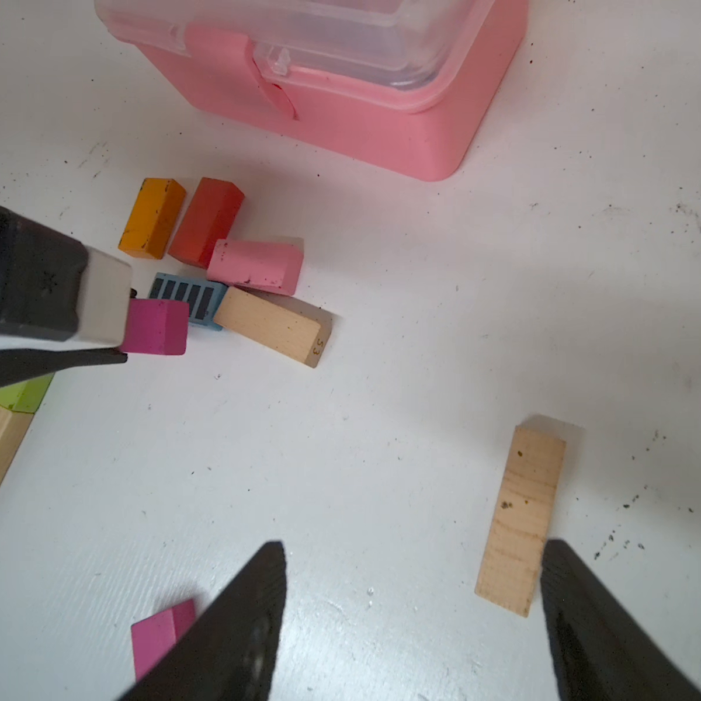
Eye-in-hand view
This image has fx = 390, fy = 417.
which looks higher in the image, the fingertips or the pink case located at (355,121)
the pink case located at (355,121)
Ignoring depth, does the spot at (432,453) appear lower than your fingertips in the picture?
no
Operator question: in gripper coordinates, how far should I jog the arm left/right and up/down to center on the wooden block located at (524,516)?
right by 0.056 metres, down by 0.066 metres
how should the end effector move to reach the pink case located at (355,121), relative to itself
left by 0.033 metres, up by 0.094 metres, forward by 0.204 metres
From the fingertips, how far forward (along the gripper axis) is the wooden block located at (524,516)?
0.073 metres
